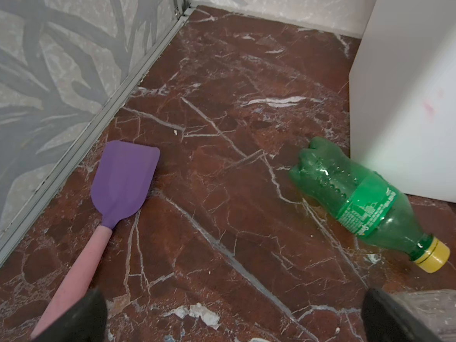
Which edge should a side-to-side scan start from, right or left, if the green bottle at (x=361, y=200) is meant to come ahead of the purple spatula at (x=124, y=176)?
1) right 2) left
1)
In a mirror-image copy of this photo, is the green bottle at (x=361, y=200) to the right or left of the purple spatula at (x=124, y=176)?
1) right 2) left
2)
